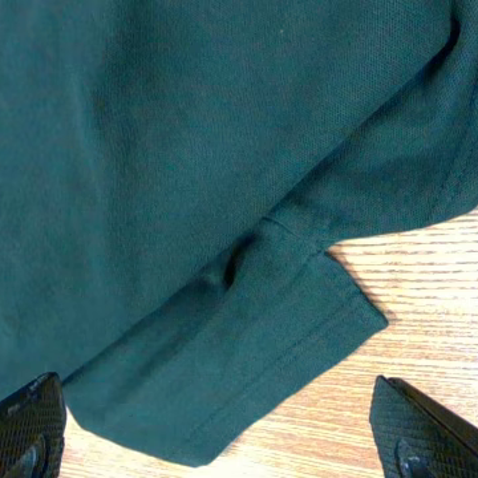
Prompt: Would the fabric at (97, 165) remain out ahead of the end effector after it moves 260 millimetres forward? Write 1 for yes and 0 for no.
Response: 0

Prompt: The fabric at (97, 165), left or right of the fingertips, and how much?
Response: 6.9 centimetres to the left

